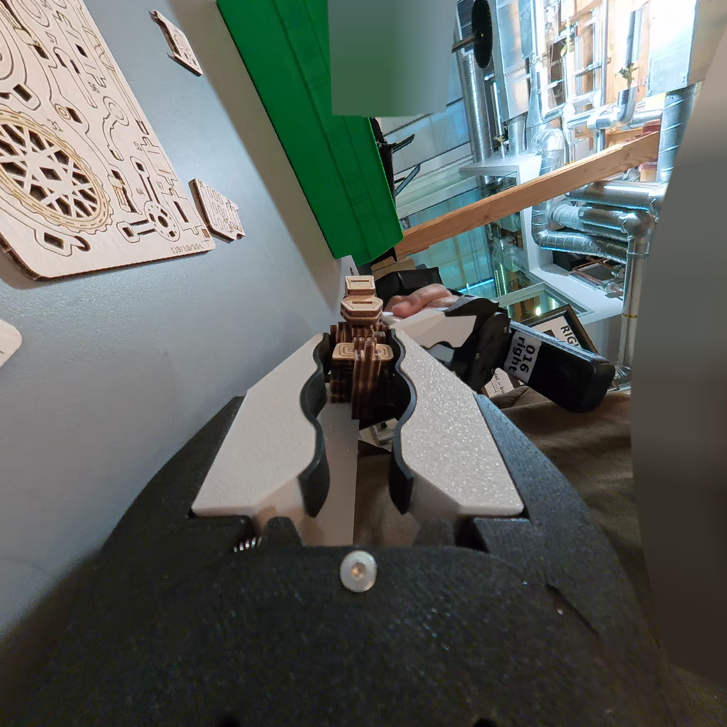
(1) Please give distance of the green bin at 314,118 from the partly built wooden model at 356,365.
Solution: ~13.8 inches
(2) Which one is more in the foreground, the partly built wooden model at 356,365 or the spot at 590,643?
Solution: The spot at 590,643
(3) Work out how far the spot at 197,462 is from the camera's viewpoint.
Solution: ~2.9 inches
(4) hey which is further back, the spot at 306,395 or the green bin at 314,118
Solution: The green bin at 314,118
